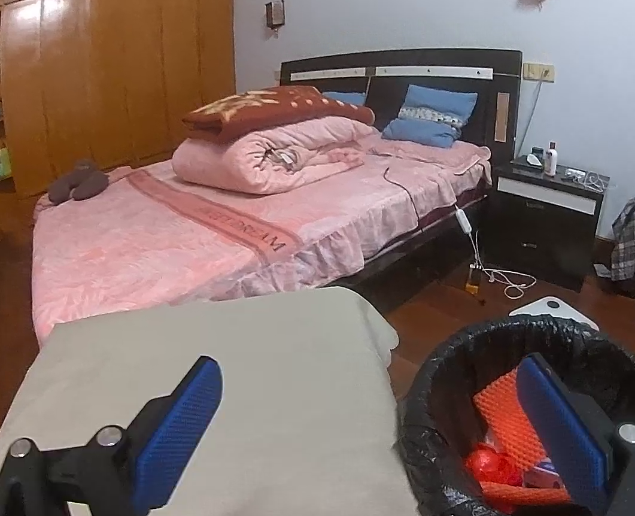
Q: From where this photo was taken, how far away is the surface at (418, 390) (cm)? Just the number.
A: 36.5
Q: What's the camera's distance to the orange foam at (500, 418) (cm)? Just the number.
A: 40.9
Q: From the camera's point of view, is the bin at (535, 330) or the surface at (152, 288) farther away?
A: surface at (152, 288)
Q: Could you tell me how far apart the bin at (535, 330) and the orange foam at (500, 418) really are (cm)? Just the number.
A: 13.2
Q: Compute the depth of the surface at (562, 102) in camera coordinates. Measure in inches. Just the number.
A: 53.2
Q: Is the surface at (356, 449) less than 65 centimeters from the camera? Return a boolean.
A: true
